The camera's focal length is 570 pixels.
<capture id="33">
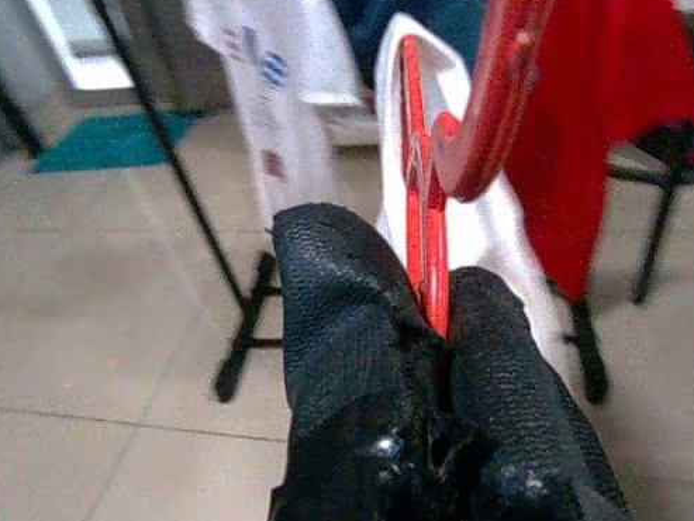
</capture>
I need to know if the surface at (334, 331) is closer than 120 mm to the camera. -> Yes.
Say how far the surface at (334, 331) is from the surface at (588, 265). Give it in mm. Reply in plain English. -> Somewhere around 774 mm.
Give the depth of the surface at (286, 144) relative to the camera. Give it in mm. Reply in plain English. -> Around 791 mm.
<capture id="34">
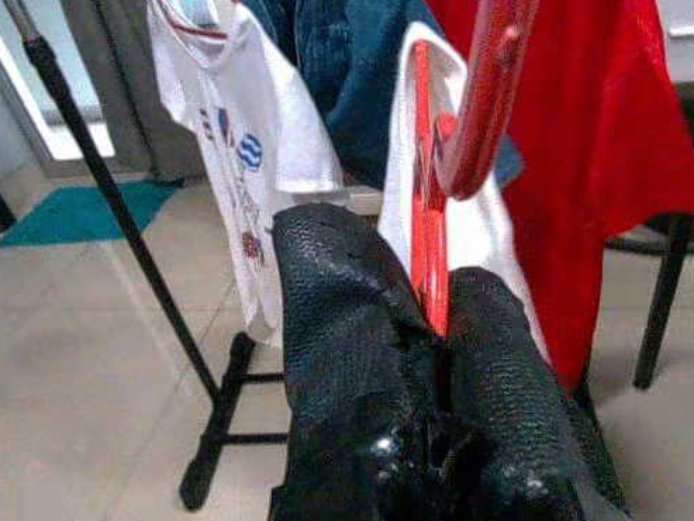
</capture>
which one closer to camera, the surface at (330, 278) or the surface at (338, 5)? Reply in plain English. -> Going with the surface at (330, 278).
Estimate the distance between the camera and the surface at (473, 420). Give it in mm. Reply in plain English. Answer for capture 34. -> That's 63 mm.
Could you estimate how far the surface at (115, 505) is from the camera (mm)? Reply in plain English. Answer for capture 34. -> About 979 mm from the camera.
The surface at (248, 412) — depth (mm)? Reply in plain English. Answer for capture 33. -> I'd say 1007 mm.
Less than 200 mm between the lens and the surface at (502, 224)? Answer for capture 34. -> Yes.
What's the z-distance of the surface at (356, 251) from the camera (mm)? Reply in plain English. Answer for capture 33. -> Maybe 83 mm.
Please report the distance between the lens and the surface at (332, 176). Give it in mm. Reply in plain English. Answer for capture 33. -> The surface at (332, 176) sits about 765 mm away.
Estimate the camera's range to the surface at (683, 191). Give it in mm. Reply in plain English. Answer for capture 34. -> I'd say 495 mm.
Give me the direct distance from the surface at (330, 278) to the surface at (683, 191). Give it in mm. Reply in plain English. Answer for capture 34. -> Approximately 520 mm.
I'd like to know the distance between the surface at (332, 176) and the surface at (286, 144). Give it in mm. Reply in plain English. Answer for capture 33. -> I get 85 mm.
